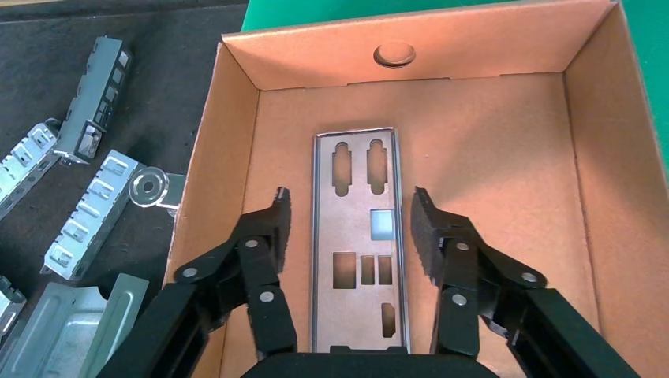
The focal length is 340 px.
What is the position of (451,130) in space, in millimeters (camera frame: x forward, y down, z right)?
(194, -36, 66)

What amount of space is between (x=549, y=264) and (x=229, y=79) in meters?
0.194

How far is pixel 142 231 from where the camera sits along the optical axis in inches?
12.09

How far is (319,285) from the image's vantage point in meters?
0.183

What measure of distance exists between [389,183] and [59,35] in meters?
0.488

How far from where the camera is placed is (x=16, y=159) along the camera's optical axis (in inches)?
13.70

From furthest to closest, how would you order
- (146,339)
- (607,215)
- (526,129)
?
(526,129) > (607,215) > (146,339)

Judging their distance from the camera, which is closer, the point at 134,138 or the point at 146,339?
the point at 146,339

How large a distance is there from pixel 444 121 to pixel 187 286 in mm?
158

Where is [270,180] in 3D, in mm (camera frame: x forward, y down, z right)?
(208, -8, -39)

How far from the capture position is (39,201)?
34.7 centimetres

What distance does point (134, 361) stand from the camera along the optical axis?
77 mm

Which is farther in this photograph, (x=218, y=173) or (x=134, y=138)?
(x=134, y=138)

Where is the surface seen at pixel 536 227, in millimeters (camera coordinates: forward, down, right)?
(170, 17, 100)

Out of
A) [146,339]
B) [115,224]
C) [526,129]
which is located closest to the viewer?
[146,339]

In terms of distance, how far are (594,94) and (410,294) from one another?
0.427ft

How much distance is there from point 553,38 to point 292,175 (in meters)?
0.152

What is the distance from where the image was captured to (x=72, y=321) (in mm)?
282

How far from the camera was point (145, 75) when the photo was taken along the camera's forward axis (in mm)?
366

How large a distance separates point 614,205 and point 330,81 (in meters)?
0.158

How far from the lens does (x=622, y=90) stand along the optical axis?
142 millimetres

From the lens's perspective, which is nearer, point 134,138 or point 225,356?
point 225,356

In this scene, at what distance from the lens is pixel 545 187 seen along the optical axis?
17.4 cm
